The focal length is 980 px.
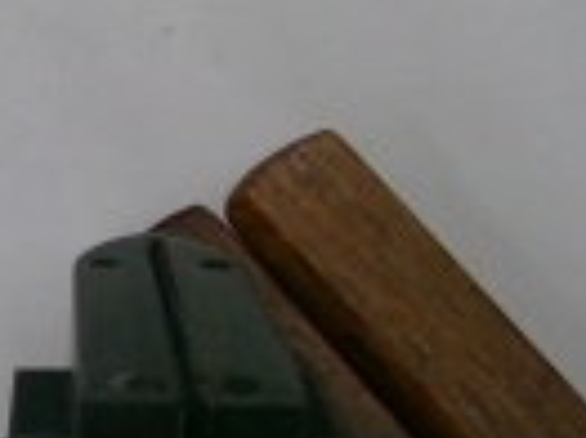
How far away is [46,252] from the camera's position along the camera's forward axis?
0.12 metres

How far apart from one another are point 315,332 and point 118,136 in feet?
0.16

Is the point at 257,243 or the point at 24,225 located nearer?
the point at 257,243

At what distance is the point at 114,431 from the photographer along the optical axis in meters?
0.07

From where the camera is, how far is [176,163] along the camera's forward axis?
0.13 metres

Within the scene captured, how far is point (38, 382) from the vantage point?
0.08 m

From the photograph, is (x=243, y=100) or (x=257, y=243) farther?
(x=243, y=100)

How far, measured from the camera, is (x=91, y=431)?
7.0 cm

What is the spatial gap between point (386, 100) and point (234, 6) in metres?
0.03

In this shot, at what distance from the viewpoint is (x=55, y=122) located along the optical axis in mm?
127

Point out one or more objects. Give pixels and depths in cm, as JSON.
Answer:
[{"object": "brown handles", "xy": [445, 368], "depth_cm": 8.8}]

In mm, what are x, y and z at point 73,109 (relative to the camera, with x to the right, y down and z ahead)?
(-29, -15, 129)

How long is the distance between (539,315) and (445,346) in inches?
1.47

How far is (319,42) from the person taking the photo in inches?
5.43

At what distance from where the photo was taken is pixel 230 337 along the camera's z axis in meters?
0.08

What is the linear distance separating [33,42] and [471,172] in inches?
2.38

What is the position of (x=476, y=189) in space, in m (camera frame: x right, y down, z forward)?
(0.022, -0.004, 0.130)
